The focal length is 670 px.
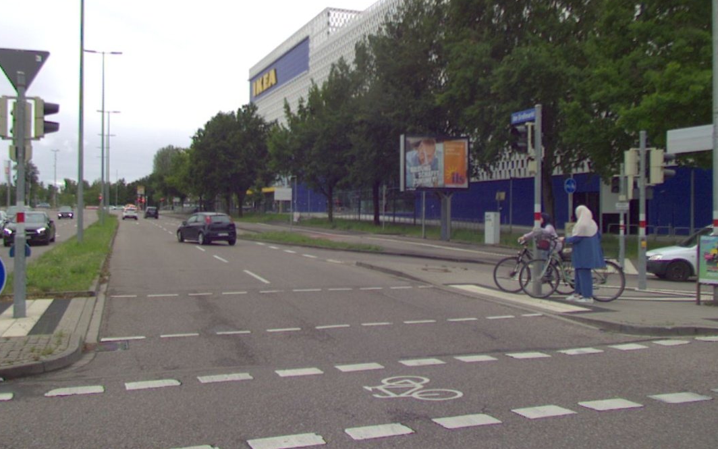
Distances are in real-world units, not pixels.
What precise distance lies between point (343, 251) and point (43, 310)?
768 inches

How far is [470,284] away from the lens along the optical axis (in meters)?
15.2

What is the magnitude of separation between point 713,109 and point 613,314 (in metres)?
17.3

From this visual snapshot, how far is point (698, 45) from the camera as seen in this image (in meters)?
26.0

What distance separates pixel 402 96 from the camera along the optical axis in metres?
48.2

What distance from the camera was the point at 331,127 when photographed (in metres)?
55.9

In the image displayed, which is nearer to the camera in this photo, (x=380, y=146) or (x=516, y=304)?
(x=516, y=304)

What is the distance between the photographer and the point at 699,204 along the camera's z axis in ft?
146

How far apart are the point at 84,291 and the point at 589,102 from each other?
24974mm

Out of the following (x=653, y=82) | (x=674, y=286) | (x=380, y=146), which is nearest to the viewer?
(x=674, y=286)

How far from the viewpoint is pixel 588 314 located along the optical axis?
10623 millimetres

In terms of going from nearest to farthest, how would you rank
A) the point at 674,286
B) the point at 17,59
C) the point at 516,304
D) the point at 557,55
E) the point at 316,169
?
the point at 17,59, the point at 516,304, the point at 674,286, the point at 557,55, the point at 316,169

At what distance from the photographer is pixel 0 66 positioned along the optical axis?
9376 millimetres

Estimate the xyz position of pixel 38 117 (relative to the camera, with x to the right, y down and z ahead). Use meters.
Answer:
(-4.66, -1.51, 9.39)

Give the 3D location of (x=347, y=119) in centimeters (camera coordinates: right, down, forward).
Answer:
(-99, -836, 5473)

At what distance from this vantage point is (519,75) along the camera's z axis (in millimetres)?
32635

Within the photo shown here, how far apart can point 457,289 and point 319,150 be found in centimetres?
4427

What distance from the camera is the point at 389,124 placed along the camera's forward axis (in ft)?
152

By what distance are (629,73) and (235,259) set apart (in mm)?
17206

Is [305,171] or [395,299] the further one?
[305,171]

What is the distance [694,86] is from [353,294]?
57.3ft

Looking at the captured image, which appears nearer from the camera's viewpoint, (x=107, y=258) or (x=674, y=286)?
(x=674, y=286)

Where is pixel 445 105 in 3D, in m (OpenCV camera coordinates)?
(4.99, -6.76, 39.57)
